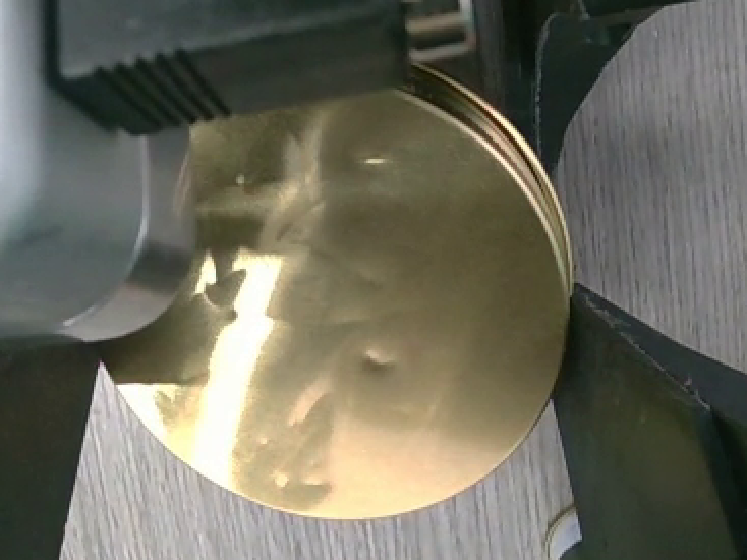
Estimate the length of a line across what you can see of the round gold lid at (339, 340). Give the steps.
Actual size: about 7.5 cm
Opposite edges: (271, 505), (448, 80)
Size in the image = sqrt((448 - 271)^2 + (505 - 80)^2) = 460 px
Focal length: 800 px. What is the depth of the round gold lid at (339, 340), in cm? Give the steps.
Distance from the camera = focal length * actual size / size in the image = 800 * 7.5 / 460 = 13.0 cm
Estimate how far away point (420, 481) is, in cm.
13.2
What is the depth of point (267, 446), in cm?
13.0
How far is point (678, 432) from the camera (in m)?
0.089
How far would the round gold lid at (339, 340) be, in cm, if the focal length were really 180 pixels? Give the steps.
Distance from the camera = focal length * actual size / size in the image = 180 * 7.5 / 460 = 2.9 cm
